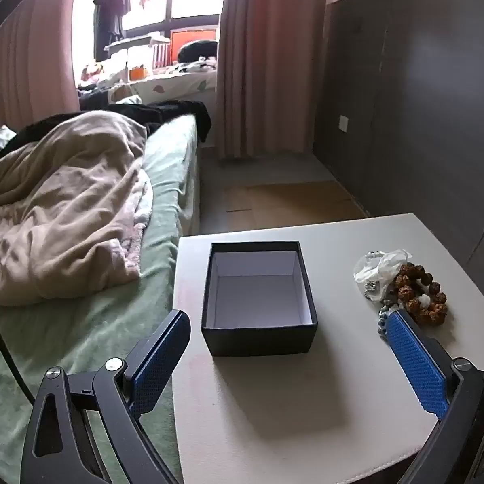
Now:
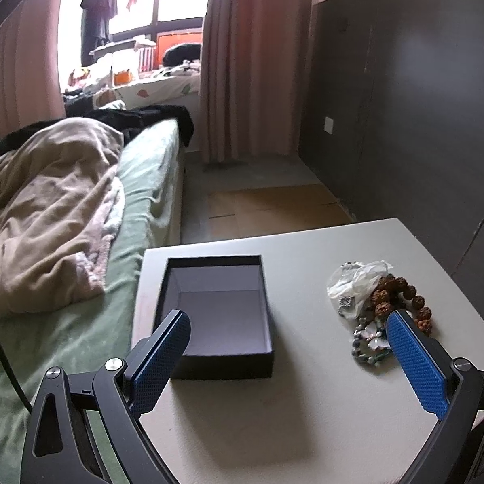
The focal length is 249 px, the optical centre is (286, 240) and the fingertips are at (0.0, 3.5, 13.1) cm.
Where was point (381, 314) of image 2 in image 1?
[403, 296]
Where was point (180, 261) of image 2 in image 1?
[222, 245]
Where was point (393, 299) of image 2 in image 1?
[413, 284]
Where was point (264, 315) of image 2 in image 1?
[302, 295]
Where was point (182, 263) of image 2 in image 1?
[224, 248]
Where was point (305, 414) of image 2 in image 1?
[340, 386]
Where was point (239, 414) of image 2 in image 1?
[279, 386]
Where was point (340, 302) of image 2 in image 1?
[366, 286]
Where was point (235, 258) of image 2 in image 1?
[275, 244]
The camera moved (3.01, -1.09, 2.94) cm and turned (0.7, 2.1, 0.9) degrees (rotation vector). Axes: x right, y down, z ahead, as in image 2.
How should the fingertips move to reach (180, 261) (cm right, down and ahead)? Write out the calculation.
In image 1: (222, 245)
Lens distortion: too large to triangulate
Depth by eye ≈ 25.0 cm
Right of the camera ≈ -11.5 cm
Down from the camera ≈ 2.2 cm
Offset = (right, down, depth) − fingertips = (-11.5, 2.2, 25.0) − (0.0, 3.5, 13.1) = (-11.5, -1.3, 11.9) cm
Is that point where the fingertips would close? no
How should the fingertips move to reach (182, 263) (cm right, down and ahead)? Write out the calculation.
In image 1: (224, 248)
Lens distortion: too large to triangulate
Depth by eye ≈ 25.2 cm
Right of the camera ≈ -11.2 cm
Down from the camera ≈ 2.4 cm
Offset = (right, down, depth) − fingertips = (-11.2, 2.4, 25.2) − (0.0, 3.5, 13.1) = (-11.2, -1.1, 12.1) cm
Is that point where the fingertips would close? no
